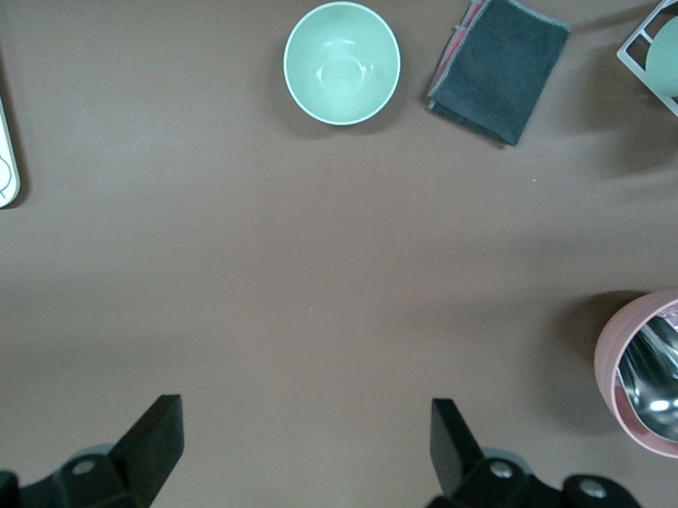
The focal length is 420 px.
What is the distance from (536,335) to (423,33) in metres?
0.396

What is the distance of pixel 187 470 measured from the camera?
0.580 metres

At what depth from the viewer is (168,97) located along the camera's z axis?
490mm

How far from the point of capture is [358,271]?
1.734 feet

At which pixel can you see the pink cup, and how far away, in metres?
(608, 358), 0.470 metres

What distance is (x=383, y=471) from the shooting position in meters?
0.581

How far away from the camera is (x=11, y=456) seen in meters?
0.576

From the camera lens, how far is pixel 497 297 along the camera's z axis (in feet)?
1.755

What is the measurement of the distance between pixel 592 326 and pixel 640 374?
0.240 feet

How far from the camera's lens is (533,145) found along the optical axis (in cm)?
50.1

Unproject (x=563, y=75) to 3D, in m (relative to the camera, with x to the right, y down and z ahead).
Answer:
(0.260, -0.207, 0.486)

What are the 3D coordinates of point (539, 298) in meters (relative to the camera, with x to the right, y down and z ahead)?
(0.255, 0.057, 0.535)

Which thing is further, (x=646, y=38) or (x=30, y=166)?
(x=30, y=166)

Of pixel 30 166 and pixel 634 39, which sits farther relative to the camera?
pixel 30 166

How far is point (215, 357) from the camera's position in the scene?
0.550m

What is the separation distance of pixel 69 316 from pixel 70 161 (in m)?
0.197

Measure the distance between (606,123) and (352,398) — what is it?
1.511 feet
